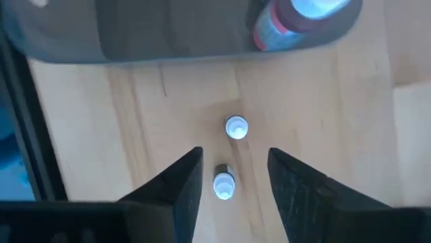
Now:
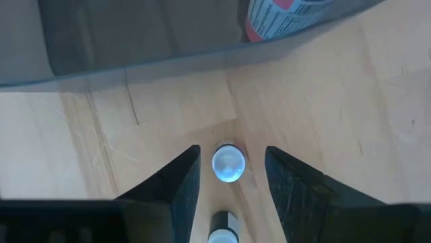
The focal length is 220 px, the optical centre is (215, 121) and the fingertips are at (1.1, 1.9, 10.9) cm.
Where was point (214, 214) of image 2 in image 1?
[217, 166]
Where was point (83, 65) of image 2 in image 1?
[124, 54]
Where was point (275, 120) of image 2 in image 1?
[267, 103]
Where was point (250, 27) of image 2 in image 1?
[257, 33]
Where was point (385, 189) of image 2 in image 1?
[334, 159]
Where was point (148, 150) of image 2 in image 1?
[172, 116]
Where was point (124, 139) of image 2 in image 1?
[154, 106]
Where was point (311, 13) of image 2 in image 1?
[300, 40]
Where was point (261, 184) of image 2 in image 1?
[253, 149]
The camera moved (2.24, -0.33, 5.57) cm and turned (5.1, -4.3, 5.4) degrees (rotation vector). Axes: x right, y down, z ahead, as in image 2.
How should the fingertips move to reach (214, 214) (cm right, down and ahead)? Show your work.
Same point in image 1: (217, 166)
Lens distortion: small
Corrected for the turn = (217, 166) rotated by (-5.1, 4.3, -5.4) degrees = (239, 186)
Shift in y = 186 - 214 = -28 px
Pixels from centre = 186 - 121 = 65 px
Depth = (focal length * move down - pixels from centre * move ahead) / shift = (220 * (-0.33) - 65 * 5.57) / (-28) = (-72.6 - 362.05) / (-28) = -434.65 / (-28) = 15.5 cm
Right of the camera = (x - centre x) * depth / focal length = (214 - 215) * 15.5 / 220 = -0.1 cm
Down from the camera = (y - centre y) * depth / focal length = (214 - 121) * 15.5 / 220 = 6.6 cm
From the fingertips = (right, down, depth) - fingertips = (-0.1, 6.6, 15.5) - (1.1, 1.9, 10.9) = (-1.2, 4.7, 4.6) cm
Between the fingers? no
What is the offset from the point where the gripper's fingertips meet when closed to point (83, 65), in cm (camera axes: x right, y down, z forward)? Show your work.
Same point in image 1: (124, 54)
Lens distortion: small
Corrected for the turn = (124, 54) rotated by (-5.1, 4.3, -5.4) degrees = (140, 84)
Shift in x = 140 - 83 = 57 px
Pixels from centre = 140 - 215 = -75 px
Depth = (focal length * move right - pixels from centre * move ahead) / shift = (220 * 2.24 - (-75) * 5.57) / 57 = (492.8 - (-417.75)) / 57 = 910.55 / 57 = 16.0 cm
Right of the camera ~ -9.7 cm
Down from the camera ~ -4.2 cm
From the fingertips = (right, down, depth) - fingertips = (-9.7, -4.2, 16.0) - (1.1, 1.9, 10.9) = (-10.8, -6.1, 5.1) cm
Between the fingers? no
